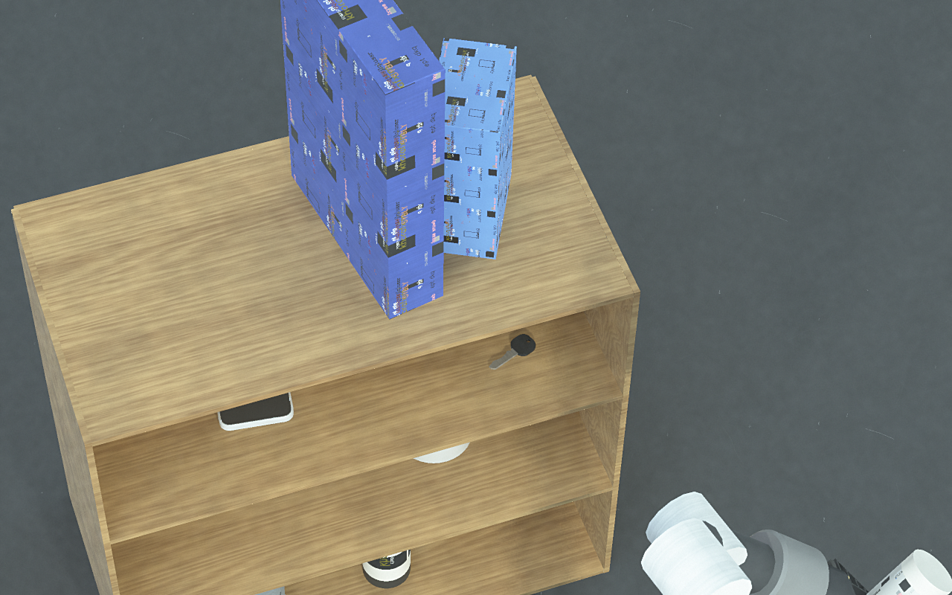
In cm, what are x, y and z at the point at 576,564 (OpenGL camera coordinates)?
(10.4, -27.5, -264.4)

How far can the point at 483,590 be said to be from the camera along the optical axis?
8.608 ft

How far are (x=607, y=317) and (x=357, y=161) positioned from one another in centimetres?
34.5

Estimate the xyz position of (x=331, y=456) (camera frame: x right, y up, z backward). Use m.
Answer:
(-0.132, -0.145, -2.342)

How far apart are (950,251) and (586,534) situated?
22.54 inches

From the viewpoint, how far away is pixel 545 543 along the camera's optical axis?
265.9cm

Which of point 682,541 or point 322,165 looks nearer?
point 682,541

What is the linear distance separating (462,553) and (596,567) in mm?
140

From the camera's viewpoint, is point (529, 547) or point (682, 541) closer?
point (682, 541)

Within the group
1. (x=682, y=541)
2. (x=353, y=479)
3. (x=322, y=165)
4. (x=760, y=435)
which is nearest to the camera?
(x=682, y=541)

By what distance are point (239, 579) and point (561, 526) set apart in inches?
15.36

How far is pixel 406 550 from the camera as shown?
101.80 inches

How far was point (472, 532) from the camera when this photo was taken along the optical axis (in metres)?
2.665

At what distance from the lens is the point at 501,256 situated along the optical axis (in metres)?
2.285

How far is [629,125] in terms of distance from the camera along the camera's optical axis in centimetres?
301.4

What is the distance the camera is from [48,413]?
275.4 cm

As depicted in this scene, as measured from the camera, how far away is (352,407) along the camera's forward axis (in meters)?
2.375
